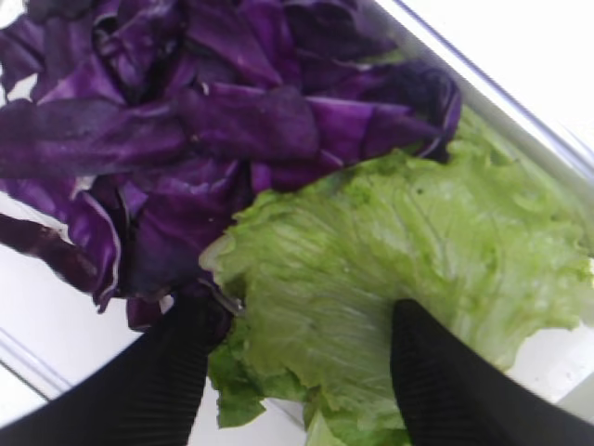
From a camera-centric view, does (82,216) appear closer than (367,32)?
No

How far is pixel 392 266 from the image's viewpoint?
116mm

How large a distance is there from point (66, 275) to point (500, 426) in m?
0.135

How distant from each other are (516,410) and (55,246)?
0.477 ft

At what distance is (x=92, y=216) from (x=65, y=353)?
0.068 metres

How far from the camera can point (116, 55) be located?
0.395 ft

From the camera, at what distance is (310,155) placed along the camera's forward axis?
0.113 meters

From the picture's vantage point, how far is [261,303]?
0.125 meters

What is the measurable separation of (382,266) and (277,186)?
3.6cm

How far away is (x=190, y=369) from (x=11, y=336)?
0.138m

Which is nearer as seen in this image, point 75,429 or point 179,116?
point 75,429

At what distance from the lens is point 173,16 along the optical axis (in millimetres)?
112

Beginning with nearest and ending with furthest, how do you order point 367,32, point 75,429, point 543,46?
point 75,429, point 367,32, point 543,46

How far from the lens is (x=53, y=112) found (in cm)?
12.4

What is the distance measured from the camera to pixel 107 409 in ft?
0.229

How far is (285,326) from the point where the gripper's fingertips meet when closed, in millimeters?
9

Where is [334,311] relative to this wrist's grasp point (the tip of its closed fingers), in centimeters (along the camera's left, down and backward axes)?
(-1.0, 0.3, -0.1)

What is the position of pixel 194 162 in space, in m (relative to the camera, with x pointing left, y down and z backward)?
(0.030, -0.014, -0.131)

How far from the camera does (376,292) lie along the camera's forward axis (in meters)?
0.120

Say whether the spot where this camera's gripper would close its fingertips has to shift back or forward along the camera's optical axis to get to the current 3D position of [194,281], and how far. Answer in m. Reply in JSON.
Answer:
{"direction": "forward", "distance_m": 0.028}

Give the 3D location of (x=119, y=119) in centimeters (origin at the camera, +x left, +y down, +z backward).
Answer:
(4.9, -2.4, -12.3)

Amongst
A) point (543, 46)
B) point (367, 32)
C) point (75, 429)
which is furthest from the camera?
point (543, 46)

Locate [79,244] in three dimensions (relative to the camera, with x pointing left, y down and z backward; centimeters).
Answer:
(7.5, 1.2, -15.6)

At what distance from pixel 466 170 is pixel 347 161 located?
0.030 m

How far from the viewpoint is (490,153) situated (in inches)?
4.49

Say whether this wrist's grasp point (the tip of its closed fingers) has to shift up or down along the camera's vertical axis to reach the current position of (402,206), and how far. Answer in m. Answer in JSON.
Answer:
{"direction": "up", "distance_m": 0.026}
